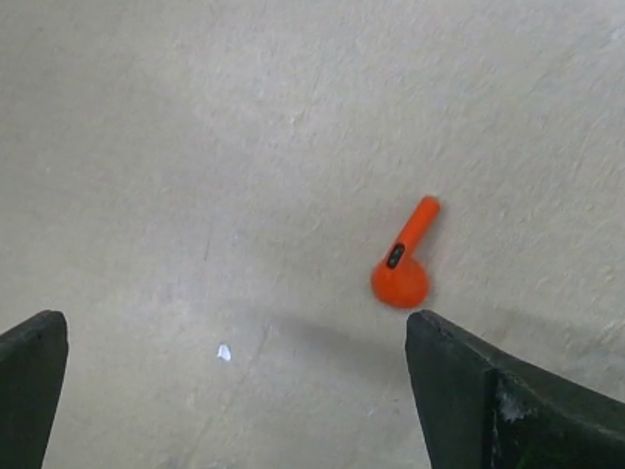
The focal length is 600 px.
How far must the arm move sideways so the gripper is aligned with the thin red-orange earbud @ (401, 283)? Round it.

Right 0.05 m

